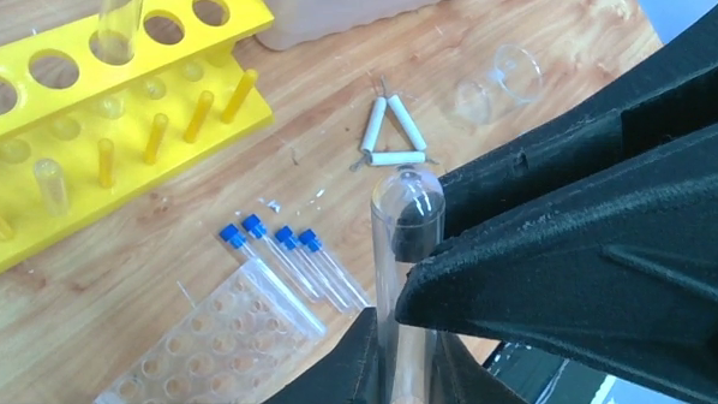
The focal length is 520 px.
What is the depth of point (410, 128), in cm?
47.1
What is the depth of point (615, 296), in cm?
9.6
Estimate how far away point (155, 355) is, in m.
0.343
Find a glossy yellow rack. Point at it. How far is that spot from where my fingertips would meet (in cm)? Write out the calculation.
Where the fingertips would meet: pixel (406, 325), depth ≈ 14.9 cm
Glossy yellow rack: pixel (125, 122), depth ≈ 35.0 cm
Ahead = object depth − fingertip depth = 35.0 − 14.9 = 20.1 cm
Right of the fingertips ≈ -19.2 cm
Down from the fingertips ≈ -11.2 cm
Straight-line distance = √(ahead² + right² + down²) = √(20.1² + (-19.2)² + (-11.2)²) = 30.0 cm
